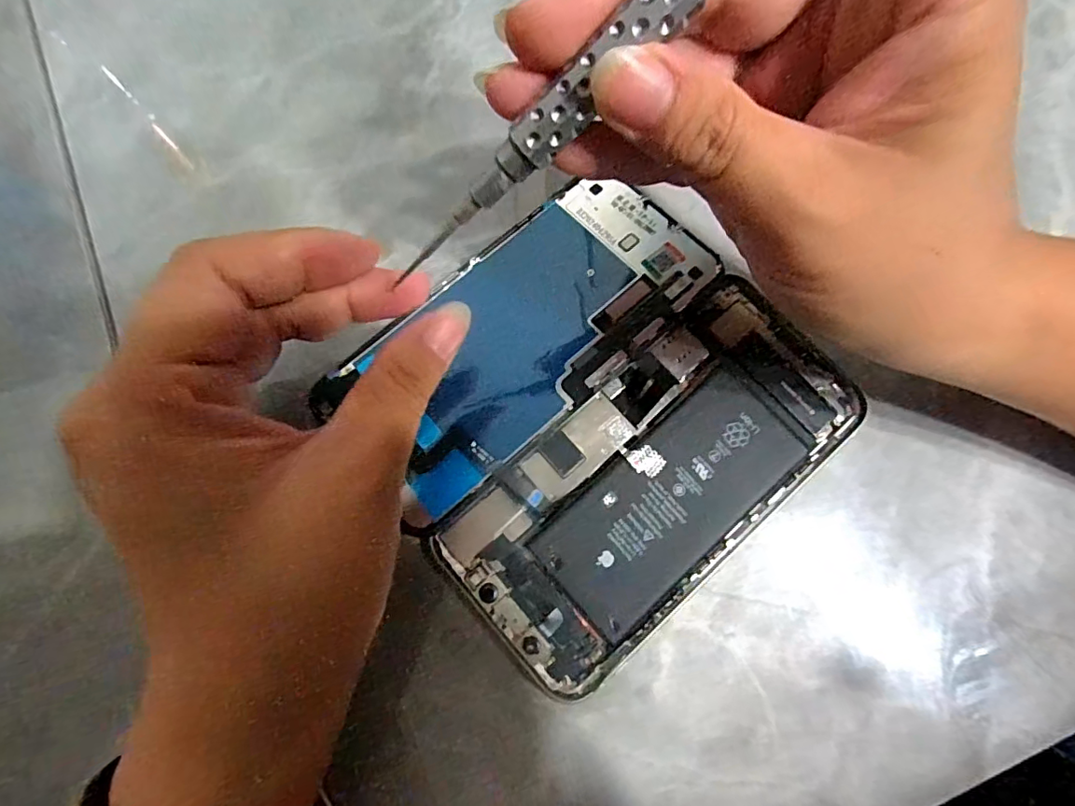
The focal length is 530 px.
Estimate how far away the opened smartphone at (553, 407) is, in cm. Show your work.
Opposite edges: (441, 570), (744, 277)
Actual size across the view ~ 14.8 cm
Apparent size = sqrt((744 - 441)**2 + (570 - 277)**2) = 421 px
Distance from the camera = focal length * actual size / apparent size = 530 * 14.8 / 421 = 18.6 cm
